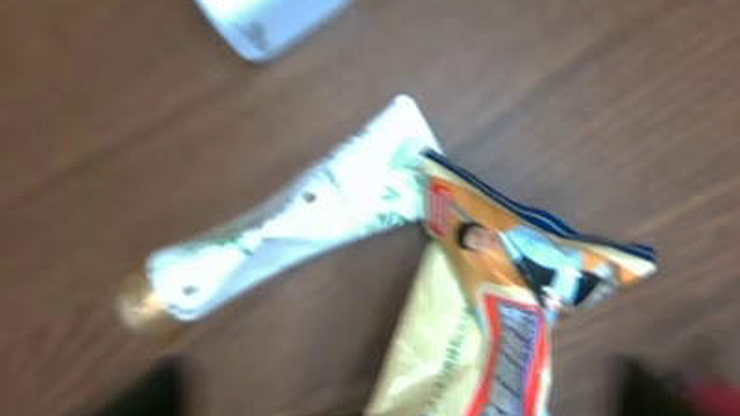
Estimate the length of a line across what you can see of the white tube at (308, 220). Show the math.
Physical size ≈ 20.4 cm
Edge pixels: (145, 326), (434, 140)
Size in the image = √((434 − 145)² + (326 − 140)²) = 344 px
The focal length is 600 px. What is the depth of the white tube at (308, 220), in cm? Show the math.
Distance from the camera = focal length × physical size ÷ size in the image = 600 × 20.4 ÷ 344 = 35.6 cm
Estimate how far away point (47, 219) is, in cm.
40.9
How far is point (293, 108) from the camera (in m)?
0.405
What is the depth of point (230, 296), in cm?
36.9
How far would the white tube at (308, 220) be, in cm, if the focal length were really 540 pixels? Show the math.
Distance from the camera = focal length × physical size ÷ size in the image = 540 × 20.4 ÷ 344 = 32.0 cm
